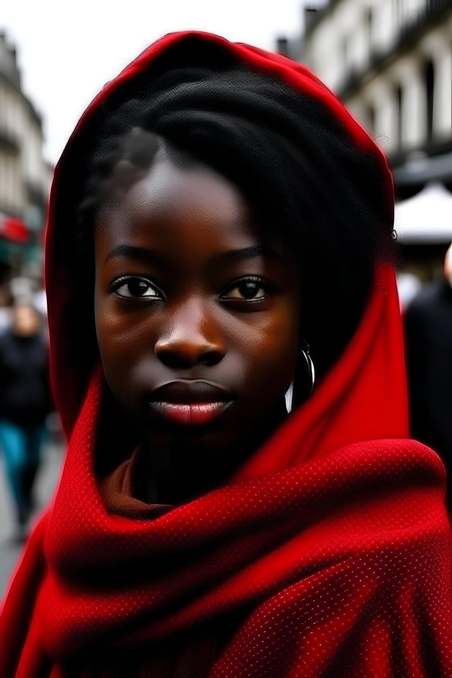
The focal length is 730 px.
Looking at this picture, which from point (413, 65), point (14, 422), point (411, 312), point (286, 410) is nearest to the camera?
point (286, 410)

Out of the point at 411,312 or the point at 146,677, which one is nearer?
the point at 146,677

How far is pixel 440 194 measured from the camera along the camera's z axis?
8297 millimetres

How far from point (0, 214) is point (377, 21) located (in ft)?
54.2

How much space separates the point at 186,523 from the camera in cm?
92

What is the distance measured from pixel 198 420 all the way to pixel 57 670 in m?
0.45

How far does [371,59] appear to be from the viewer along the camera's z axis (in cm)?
2325

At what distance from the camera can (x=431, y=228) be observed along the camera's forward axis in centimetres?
714

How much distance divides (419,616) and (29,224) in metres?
40.6

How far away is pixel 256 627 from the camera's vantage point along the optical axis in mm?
884

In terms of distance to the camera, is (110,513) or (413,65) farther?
(413,65)

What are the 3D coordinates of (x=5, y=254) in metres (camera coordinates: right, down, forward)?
(-8.31, -3.20, 27.52)

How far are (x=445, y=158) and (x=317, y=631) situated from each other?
11.7 m

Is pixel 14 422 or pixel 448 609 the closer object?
pixel 448 609

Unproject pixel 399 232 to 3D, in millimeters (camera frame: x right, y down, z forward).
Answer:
(276, -169, 1158)

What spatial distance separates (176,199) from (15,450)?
15.7ft

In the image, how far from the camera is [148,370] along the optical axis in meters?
0.93

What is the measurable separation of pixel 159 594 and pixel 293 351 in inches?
14.1

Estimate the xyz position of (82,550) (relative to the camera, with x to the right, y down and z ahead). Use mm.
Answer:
(-190, 280, 967)

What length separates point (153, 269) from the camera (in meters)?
0.92

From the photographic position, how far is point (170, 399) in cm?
92

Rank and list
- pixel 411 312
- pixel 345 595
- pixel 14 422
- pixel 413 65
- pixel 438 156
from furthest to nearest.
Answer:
pixel 413 65
pixel 438 156
pixel 14 422
pixel 411 312
pixel 345 595

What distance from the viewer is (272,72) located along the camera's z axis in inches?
39.4
